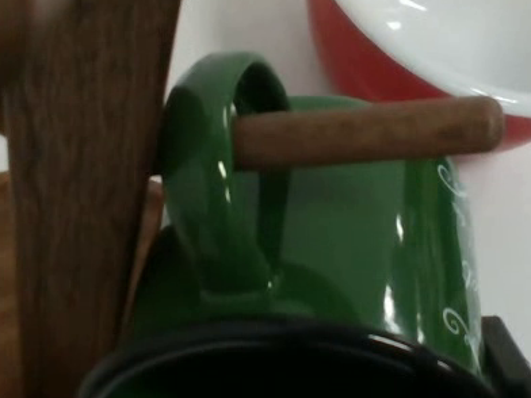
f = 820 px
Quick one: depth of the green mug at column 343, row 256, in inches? 6.0 in
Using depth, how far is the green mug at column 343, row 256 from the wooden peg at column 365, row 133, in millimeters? 23 mm
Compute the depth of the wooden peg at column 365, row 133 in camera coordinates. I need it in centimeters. 14.4 cm
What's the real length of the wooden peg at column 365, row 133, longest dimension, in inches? 1.9 in
